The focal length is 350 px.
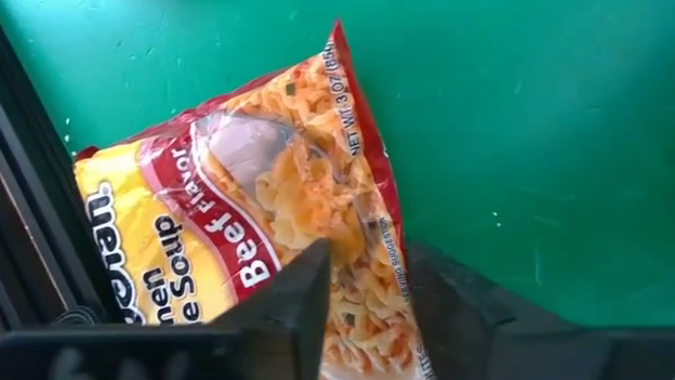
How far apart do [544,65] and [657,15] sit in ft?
0.091

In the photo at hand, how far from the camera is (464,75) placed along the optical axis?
0.109 metres

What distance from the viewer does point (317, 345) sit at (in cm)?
8.1

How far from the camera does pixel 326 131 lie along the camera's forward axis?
0.318ft

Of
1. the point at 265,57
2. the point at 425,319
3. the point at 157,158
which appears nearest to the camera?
the point at 425,319

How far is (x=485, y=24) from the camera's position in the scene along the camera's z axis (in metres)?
0.106

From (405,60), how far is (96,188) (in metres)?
0.114

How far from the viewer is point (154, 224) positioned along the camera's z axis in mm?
114

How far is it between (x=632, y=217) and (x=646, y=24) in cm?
5.2

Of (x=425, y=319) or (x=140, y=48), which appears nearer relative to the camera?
(x=425, y=319)

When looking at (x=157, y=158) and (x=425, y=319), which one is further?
(x=157, y=158)

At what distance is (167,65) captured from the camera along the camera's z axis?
147 mm

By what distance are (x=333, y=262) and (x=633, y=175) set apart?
0.088 m

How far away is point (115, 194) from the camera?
0.118 meters

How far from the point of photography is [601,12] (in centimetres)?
9.6

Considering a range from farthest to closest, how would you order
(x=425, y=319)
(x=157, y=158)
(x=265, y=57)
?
(x=265, y=57)
(x=157, y=158)
(x=425, y=319)

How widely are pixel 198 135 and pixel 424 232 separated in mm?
79

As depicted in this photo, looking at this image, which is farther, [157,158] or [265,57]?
[265,57]

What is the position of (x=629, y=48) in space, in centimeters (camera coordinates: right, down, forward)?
(8.0, -3.9, 9.5)

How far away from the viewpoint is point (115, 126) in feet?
0.526

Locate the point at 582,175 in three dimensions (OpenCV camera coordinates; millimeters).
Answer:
(72, -4, 101)

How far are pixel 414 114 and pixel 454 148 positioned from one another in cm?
1.7

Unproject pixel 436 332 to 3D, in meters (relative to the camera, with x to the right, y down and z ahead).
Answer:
(0.023, 0.033, 0.081)
